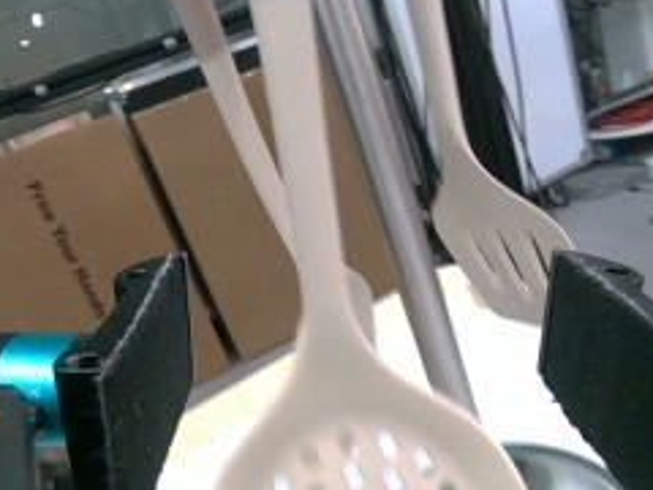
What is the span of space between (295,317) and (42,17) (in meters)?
1.652

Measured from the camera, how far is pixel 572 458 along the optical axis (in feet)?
1.093

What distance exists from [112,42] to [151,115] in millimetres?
982

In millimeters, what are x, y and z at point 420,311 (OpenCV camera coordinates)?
(41, 29, 258)

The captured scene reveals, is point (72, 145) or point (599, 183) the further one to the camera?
point (599, 183)

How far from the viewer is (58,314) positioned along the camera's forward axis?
71.13 inches

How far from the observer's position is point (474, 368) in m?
0.458

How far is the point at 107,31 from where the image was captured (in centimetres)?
257.0

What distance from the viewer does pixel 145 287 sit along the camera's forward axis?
0.089 meters

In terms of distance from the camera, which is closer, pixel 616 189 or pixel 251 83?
pixel 251 83

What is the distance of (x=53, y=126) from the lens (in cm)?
175.6

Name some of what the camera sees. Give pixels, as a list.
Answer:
- slotted turner [493, 235]

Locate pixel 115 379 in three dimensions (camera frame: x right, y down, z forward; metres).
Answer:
(-0.026, 0.017, 0.072)

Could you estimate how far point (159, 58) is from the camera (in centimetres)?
113.6

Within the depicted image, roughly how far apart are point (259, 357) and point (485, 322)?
163.7 centimetres

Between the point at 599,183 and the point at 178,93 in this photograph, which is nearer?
the point at 178,93

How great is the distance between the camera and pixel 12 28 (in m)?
2.422

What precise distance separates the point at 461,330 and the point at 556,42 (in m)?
2.228
